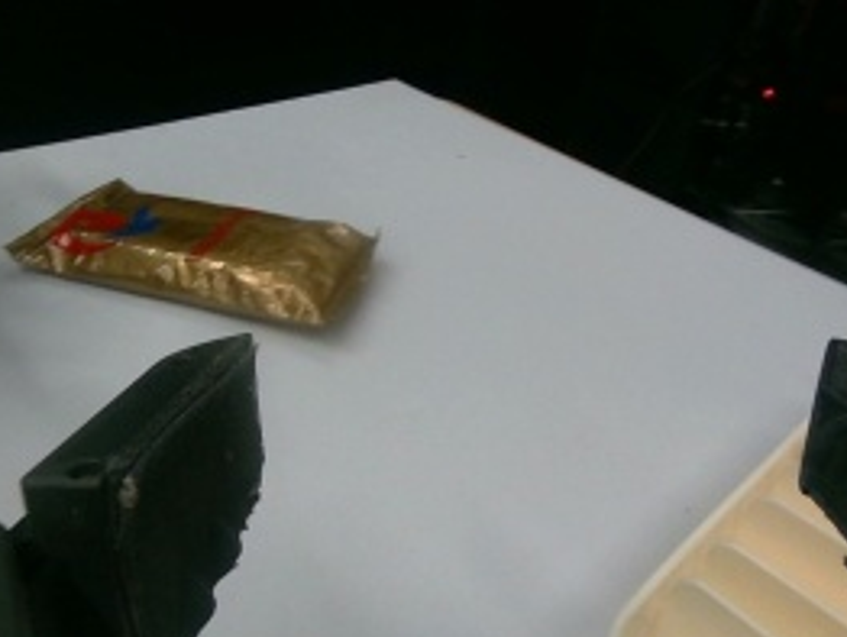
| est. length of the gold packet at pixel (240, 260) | 7.4 inches |
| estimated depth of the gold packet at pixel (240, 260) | 15.1 inches |
